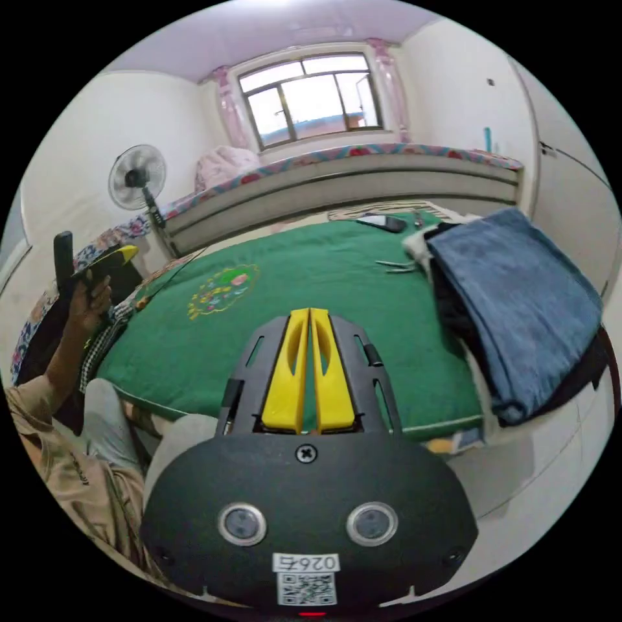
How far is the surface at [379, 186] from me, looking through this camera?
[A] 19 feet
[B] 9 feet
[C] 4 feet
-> [C] 4 feet
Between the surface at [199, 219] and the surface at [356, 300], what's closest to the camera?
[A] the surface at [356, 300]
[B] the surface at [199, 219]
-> [A] the surface at [356, 300]
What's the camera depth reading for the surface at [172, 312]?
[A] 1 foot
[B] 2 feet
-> [B] 2 feet
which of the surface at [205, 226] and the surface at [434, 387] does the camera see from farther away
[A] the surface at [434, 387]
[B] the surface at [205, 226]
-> [B] the surface at [205, 226]
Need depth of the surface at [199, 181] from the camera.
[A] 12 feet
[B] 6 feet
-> [B] 6 feet
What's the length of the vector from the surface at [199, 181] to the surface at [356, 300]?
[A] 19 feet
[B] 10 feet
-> [B] 10 feet
